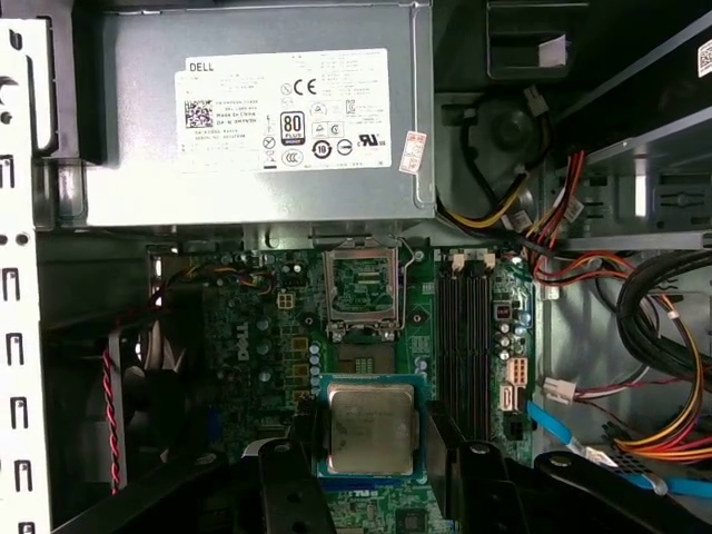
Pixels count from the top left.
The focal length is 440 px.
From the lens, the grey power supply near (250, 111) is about 0.160 m away.
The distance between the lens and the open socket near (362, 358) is 0.306 m.
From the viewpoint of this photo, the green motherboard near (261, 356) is 0.309 m away.
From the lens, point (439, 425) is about 0.130 m away.
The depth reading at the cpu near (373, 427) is 0.155 m.
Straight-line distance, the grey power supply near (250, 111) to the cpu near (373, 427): 0.122 m.
